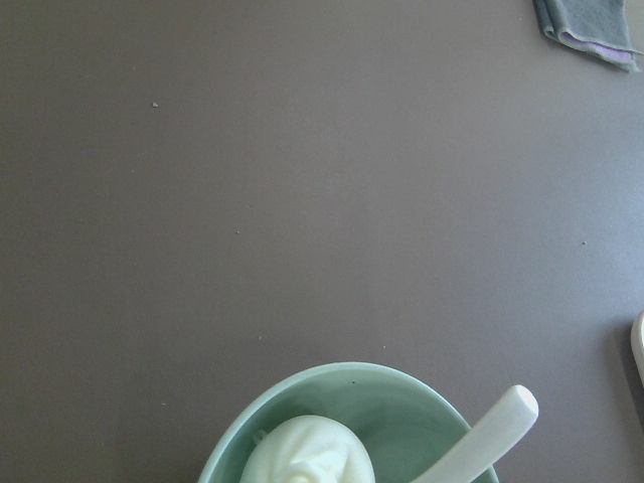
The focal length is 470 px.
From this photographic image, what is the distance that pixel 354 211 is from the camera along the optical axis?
306 millimetres

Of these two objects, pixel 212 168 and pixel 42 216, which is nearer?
pixel 42 216

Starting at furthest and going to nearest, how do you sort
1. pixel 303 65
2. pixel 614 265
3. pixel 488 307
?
pixel 614 265 → pixel 303 65 → pixel 488 307

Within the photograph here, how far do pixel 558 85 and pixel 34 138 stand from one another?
435 millimetres

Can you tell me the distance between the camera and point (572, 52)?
1.552 ft

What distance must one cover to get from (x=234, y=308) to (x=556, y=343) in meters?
0.220

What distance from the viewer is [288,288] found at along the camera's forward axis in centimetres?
26.9

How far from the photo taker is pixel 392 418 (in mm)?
225

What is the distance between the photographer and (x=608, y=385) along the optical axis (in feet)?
1.048

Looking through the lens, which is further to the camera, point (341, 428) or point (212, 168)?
point (212, 168)

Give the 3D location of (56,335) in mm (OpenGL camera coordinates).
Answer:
(-125, -43, -221)

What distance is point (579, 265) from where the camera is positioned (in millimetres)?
356

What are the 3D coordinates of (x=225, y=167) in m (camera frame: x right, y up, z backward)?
(-0.059, 0.047, -0.287)

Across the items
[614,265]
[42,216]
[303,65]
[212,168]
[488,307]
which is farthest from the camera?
[614,265]

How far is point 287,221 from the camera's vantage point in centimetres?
28.6

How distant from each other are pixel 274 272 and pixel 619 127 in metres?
0.383

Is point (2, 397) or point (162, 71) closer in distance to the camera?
point (2, 397)

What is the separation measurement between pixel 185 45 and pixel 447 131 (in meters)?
0.201

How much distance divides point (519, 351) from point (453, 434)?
0.117 meters

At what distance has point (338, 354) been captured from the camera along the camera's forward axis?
264 millimetres

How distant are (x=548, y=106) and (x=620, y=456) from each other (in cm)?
29.0

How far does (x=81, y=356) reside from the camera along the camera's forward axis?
0.221 m

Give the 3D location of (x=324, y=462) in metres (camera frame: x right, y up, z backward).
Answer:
(0.001, -0.082, -0.175)
